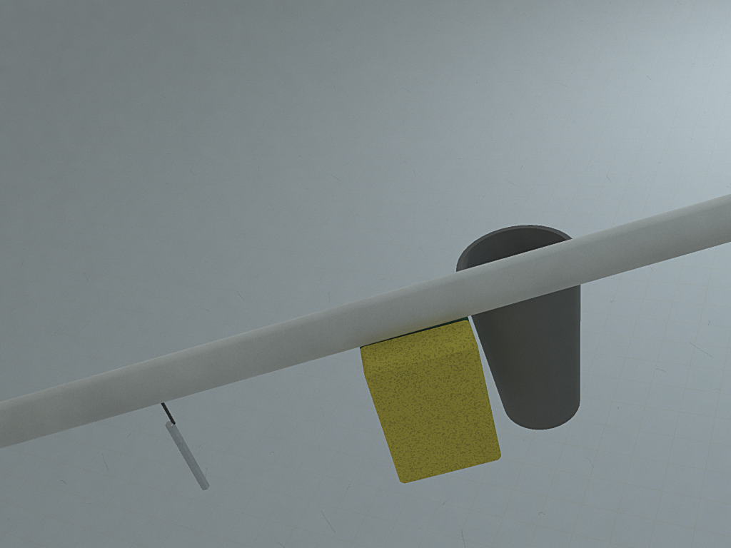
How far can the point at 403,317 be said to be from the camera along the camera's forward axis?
40.3cm

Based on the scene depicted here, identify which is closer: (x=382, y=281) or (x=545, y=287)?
(x=545, y=287)

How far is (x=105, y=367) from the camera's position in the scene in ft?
3.63

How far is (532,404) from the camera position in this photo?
1.538 feet

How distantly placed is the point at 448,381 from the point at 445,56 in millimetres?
1328

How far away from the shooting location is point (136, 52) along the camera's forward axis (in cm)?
214.8

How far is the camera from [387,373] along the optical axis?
1.317ft

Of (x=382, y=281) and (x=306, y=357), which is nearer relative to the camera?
(x=306, y=357)

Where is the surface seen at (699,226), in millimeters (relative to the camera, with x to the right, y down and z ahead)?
(162, -23, 398)

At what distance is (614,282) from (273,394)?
0.43 metres

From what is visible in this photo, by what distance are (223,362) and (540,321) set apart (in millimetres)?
162

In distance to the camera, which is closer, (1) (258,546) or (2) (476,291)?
(2) (476,291)

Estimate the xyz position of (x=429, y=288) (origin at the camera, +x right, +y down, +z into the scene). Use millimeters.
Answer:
(31, 7, 405)

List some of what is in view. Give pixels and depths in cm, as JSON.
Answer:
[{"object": "sponge", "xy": [432, 400], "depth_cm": 41.5}]

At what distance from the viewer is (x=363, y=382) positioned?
0.96 m

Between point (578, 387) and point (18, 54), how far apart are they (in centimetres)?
234.7

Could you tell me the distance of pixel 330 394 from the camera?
95.7cm

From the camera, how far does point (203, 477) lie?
1.517 feet
